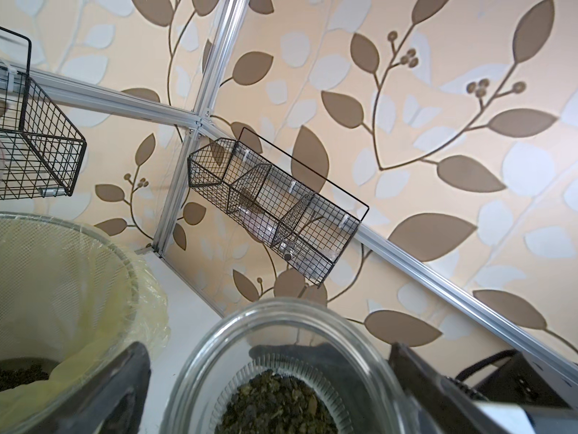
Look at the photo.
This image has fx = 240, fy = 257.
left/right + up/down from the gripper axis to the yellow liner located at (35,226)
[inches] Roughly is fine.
12 inches to the left, then 3 inches down
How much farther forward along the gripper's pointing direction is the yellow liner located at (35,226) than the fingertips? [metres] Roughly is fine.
0.23 metres
